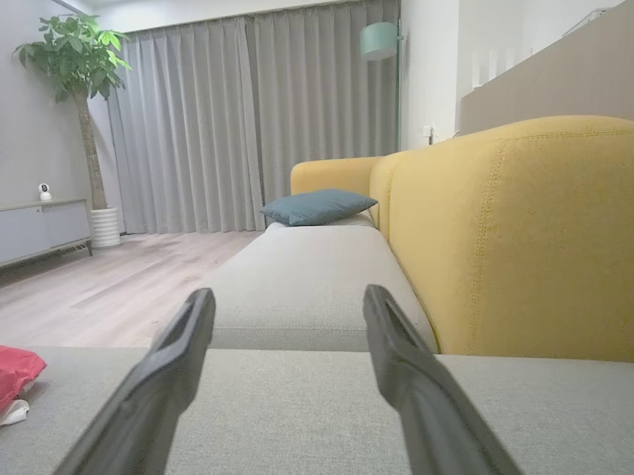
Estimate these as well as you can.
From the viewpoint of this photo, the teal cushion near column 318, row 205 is 185.8 centimetres away.
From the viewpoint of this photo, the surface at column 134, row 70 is 387.1 centimetres away.
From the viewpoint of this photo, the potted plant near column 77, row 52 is 301.5 centimetres away.
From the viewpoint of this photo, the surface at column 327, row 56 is 375.2 centimetres away.
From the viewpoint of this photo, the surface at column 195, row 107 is 389.2 centimetres away.
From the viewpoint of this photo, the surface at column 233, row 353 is 51.9 centimetres away.
